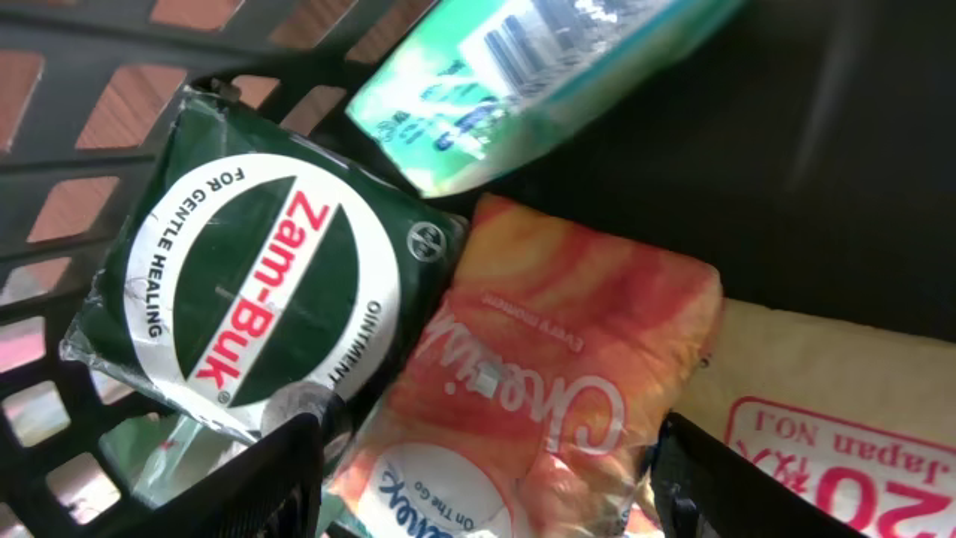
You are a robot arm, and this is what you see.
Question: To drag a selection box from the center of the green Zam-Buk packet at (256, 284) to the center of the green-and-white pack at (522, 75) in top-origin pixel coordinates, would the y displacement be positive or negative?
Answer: Negative

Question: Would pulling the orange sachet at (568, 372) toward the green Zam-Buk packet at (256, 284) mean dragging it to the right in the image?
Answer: No

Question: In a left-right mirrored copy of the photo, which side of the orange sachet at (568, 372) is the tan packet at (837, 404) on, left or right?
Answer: Left

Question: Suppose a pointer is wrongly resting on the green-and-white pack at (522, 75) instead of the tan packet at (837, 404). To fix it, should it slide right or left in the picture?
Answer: Right

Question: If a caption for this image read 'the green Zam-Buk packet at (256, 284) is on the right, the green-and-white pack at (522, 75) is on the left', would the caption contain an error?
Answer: Yes

